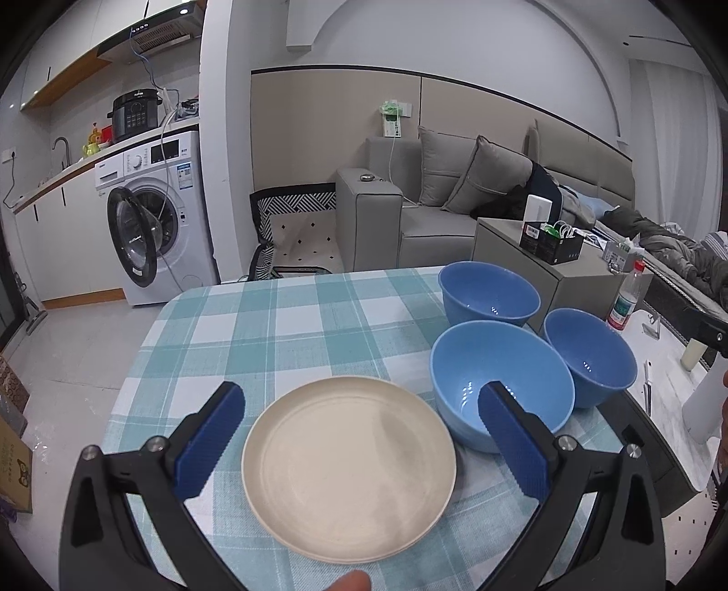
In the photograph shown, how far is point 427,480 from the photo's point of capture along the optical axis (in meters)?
0.222

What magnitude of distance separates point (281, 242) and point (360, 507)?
1.747 m

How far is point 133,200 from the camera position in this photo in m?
0.754

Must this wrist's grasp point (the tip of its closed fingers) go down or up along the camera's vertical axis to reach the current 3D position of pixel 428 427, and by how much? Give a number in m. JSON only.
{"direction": "down", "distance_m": 0.095}

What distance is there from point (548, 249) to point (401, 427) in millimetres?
586

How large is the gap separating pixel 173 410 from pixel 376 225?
91.9cm

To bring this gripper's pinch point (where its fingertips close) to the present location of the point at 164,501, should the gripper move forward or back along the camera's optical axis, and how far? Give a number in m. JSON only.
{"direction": "back", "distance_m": 0.091}

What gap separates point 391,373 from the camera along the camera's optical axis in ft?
1.208

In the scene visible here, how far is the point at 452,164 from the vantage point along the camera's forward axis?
1.356m

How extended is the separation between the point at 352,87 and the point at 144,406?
177.3 cm

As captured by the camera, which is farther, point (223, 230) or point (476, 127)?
point (476, 127)

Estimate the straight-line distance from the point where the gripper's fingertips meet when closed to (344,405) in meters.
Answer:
0.191

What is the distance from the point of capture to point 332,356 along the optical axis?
393mm

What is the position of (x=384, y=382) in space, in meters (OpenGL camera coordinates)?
(0.024, -0.087, -0.296)

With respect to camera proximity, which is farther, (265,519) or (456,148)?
(456,148)

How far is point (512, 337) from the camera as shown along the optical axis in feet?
1.020

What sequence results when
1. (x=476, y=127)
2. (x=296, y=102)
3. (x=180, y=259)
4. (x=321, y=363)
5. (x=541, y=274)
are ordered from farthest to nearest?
(x=476, y=127) → (x=296, y=102) → (x=180, y=259) → (x=541, y=274) → (x=321, y=363)

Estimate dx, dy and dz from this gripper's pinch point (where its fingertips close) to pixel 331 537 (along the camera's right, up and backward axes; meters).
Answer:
(-0.026, -0.170, -0.047)

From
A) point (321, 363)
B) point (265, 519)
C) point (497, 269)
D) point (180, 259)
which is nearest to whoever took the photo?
point (265, 519)

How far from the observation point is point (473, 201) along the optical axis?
51.26 inches

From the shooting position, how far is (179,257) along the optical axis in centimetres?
113.1

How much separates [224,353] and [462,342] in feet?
1.099

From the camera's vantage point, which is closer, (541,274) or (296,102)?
(541,274)

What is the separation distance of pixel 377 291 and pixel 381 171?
1.220 m

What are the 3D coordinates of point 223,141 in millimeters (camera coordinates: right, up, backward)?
(-591, 687, -939)

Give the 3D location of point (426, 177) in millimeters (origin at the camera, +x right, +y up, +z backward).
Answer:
(363, 697, -1431)

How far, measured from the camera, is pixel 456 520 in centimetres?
19.6
